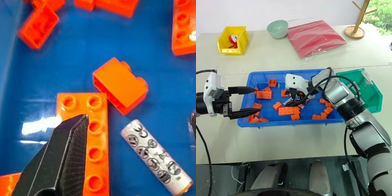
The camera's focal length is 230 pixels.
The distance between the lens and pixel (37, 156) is 2.8 inches.
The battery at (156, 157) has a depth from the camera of 5.0 inches.
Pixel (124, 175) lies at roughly 5.1 inches from the camera.
